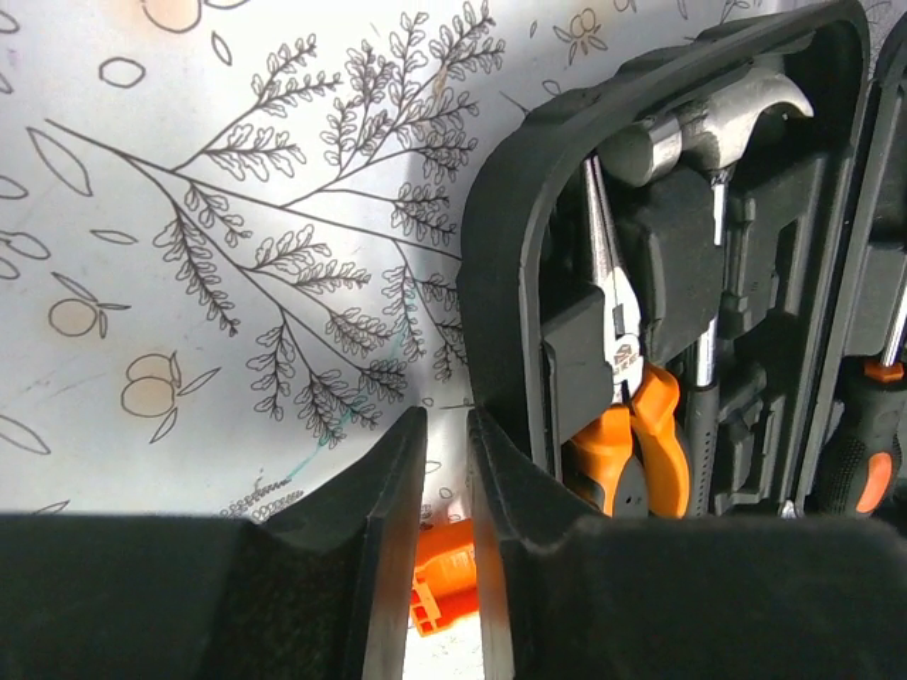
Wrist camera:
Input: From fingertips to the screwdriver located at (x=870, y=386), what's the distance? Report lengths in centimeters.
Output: ~22.1cm
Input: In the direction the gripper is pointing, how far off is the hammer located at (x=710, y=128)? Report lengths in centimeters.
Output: ~4.9cm
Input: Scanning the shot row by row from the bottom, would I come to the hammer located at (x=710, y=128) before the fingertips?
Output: no
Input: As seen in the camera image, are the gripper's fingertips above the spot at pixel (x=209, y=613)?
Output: yes
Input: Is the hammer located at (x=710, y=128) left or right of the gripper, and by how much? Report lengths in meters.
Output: right by 0.067m
